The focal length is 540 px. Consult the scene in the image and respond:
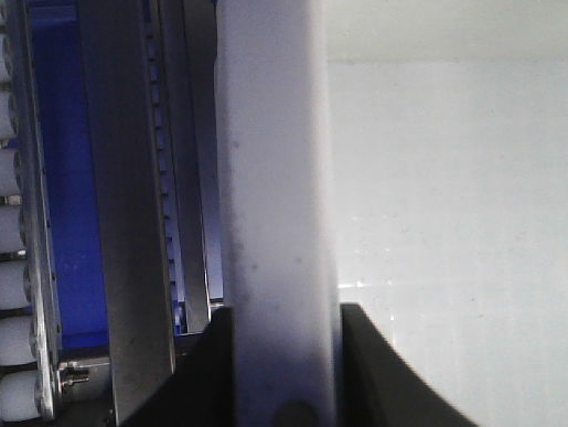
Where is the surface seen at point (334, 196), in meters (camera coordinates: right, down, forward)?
(0.030, -0.010, 0.325)

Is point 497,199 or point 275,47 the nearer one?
point 275,47

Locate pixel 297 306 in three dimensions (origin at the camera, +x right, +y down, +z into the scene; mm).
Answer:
(2, 15, 87)

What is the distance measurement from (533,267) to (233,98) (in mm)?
259

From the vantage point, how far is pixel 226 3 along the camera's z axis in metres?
0.090

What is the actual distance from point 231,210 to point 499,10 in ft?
0.659

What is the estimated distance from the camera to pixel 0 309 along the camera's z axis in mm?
330

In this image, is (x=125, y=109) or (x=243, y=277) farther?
(x=125, y=109)

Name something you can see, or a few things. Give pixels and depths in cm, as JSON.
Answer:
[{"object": "bin", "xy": [478, 210], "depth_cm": 29.1}, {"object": "grey metal rail", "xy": [115, 188], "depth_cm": 31.2}]

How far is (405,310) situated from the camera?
307mm

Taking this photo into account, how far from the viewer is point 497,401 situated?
30.6 centimetres

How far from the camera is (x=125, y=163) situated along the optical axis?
0.314m

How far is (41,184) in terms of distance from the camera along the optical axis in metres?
0.345

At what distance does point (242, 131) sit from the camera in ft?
0.295

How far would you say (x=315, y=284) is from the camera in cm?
8.7

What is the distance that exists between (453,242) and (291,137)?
0.225 metres

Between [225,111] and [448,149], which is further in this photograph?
[448,149]

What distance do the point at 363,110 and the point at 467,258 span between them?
9.8 cm
